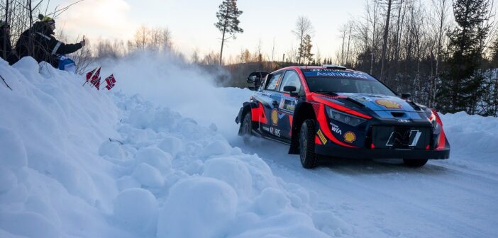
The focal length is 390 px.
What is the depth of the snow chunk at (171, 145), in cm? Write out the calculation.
Edge pixels: (162, 139), (181, 150)
Physical size ≈ 25.6 cm
Size in the image = sqrt((181 - 162)^2 + (150 - 139)^2) = 22 px
Distance from the camera = focal length * physical size / size in the image = 390 * 25.6 / 22 = 453.8 cm
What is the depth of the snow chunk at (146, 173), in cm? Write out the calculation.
Edge pixels: (134, 168), (164, 184)
Physical size ≈ 28.1 cm
Size in the image = sqrt((164 - 134)^2 + (184 - 168)^2) = 34 px
Distance from the camera = focal length * physical size / size in the image = 390 * 28.1 / 34 = 322.3 cm
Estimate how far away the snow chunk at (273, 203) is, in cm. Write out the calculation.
Edge pixels: (254, 202), (289, 202)
Physical size ≈ 24.9 cm
Size in the image = 289 - 254 = 35 px
Distance from the camera = focal length * physical size / size in the image = 390 * 24.9 / 35 = 277.5 cm
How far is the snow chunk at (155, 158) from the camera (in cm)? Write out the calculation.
Edge pixels: (136, 152), (171, 166)
Physical size ≈ 34.5 cm
Size in the image = sqrt((171 - 136)^2 + (166 - 152)^2) = 38 px
Distance from the camera = focal length * physical size / size in the image = 390 * 34.5 / 38 = 354.1 cm
